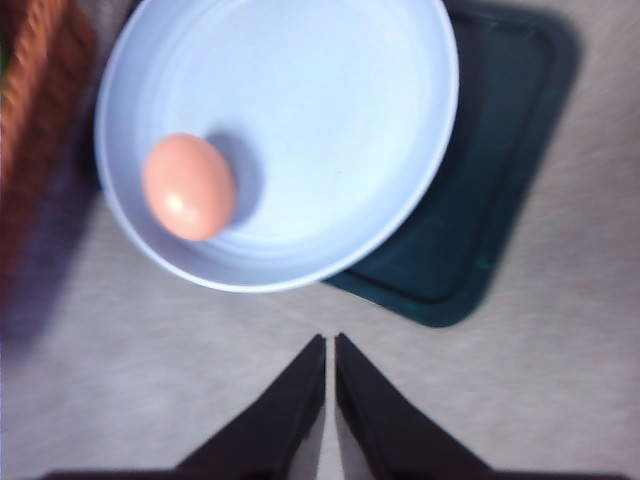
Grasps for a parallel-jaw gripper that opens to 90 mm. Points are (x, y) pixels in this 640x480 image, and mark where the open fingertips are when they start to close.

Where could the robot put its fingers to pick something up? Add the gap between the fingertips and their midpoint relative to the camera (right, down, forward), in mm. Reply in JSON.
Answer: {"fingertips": [[145, 199], [265, 181]], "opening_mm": 75, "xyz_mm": [-70, -27, 253]}

